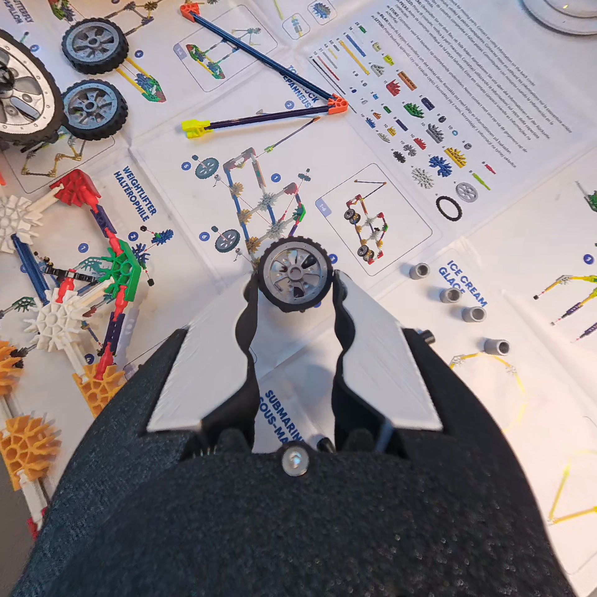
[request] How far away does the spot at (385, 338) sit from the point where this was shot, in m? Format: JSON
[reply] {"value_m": 0.088}
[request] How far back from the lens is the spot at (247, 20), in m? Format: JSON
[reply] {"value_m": 0.197}
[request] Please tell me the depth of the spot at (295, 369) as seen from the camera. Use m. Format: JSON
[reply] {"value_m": 0.154}
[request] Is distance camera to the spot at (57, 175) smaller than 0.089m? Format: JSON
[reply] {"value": false}
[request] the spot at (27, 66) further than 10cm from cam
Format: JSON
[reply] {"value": true}
